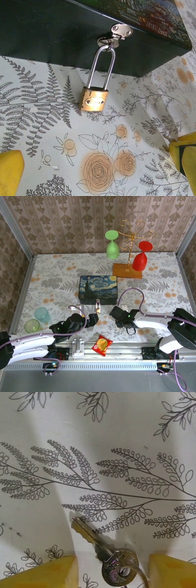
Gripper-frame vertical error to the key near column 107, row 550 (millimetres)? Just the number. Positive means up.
6
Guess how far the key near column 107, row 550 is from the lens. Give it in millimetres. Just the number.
92
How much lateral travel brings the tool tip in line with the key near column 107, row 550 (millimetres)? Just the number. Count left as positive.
2
